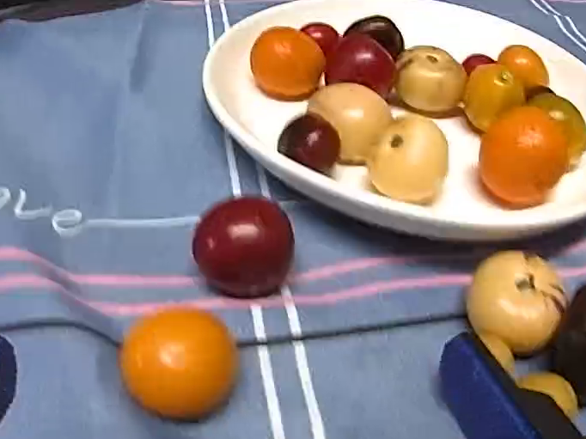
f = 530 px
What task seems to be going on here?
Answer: Putting small fruits in a dish
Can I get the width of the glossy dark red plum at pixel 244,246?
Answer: 1.5 inches
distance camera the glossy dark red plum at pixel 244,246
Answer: 7.6 inches
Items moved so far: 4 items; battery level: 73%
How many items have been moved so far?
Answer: So far, 4 items have been moved.
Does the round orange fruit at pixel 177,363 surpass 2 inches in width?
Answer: No
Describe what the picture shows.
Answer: Small round fruits in orange, dark red and pale yellow sit in a white dish and on a blue cloth with pink and white stripes.
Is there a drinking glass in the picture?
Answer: No, there is no drinking glass in view.
